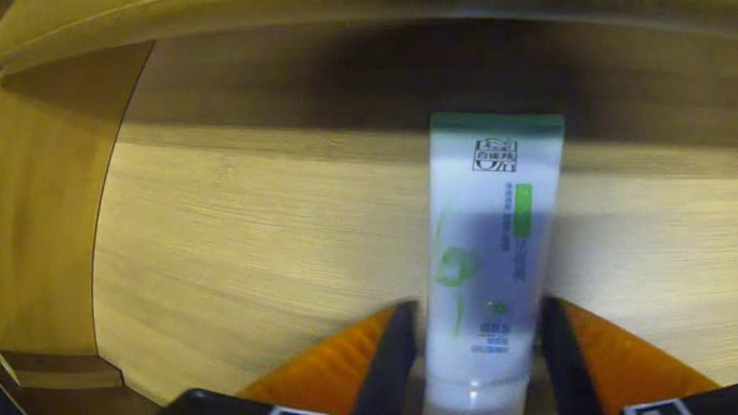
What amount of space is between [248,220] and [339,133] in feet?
0.211

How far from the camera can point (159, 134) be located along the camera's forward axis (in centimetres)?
22.8

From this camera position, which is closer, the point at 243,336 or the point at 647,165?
the point at 647,165

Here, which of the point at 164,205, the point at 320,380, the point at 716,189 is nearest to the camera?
the point at 320,380

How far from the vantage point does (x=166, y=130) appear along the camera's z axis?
0.226m

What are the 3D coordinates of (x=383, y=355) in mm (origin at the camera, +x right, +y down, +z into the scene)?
(2, 50, 114)

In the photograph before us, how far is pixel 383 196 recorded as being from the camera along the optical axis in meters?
0.172

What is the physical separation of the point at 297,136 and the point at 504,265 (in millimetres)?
120

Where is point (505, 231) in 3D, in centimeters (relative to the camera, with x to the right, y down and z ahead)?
(4.1, 0.9, 11.9)

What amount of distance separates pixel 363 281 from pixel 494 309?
6.1 cm

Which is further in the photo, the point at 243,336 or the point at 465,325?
the point at 243,336

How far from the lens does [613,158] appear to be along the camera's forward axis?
5.54 inches

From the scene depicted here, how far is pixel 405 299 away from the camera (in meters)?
0.157

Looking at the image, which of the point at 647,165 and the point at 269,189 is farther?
the point at 269,189

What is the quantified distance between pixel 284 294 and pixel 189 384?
3.62 inches

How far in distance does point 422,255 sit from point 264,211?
78 mm

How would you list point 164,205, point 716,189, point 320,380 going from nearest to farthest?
point 320,380 → point 716,189 → point 164,205

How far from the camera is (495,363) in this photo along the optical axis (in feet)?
0.392

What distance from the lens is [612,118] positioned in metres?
0.143

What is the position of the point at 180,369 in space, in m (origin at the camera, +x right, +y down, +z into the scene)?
(-0.108, 0.101, 0.188)

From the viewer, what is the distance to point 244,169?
198 mm

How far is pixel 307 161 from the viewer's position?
18.7 centimetres

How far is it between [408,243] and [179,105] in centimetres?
17.1
